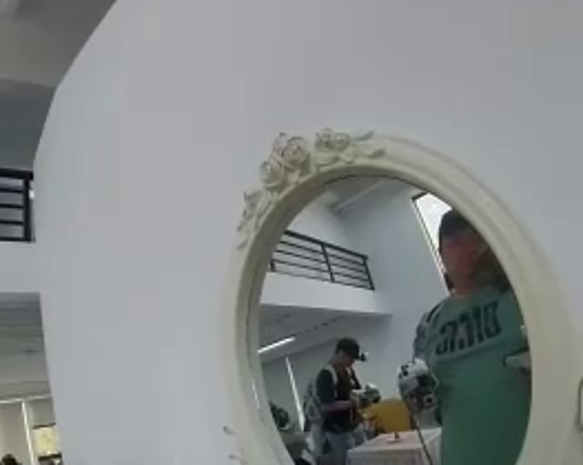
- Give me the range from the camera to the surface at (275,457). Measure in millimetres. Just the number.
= 522
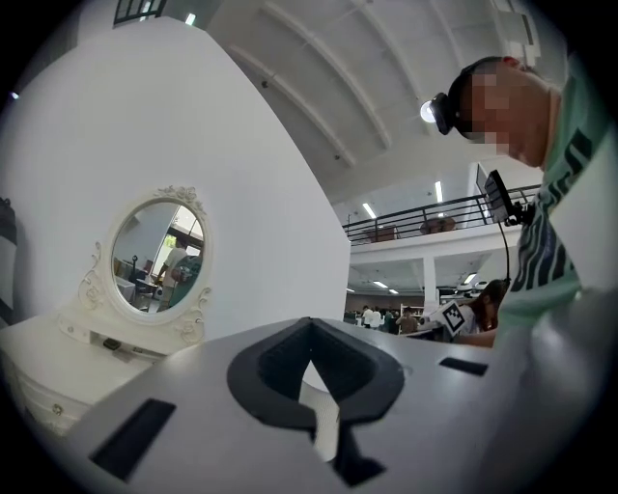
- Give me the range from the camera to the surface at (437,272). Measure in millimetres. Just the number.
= 3219
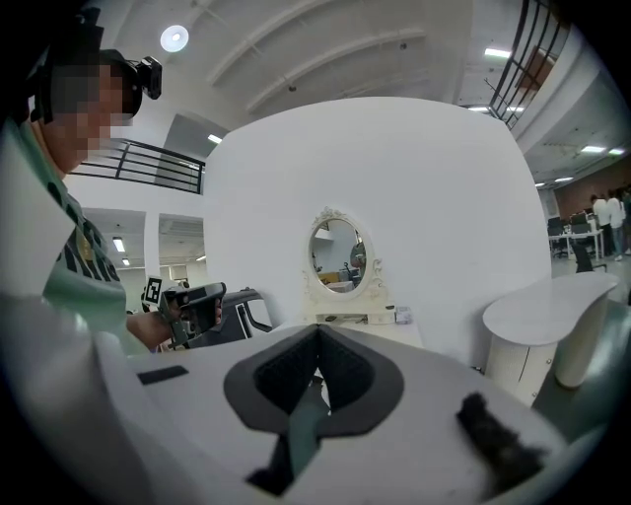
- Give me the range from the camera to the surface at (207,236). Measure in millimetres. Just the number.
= 2205
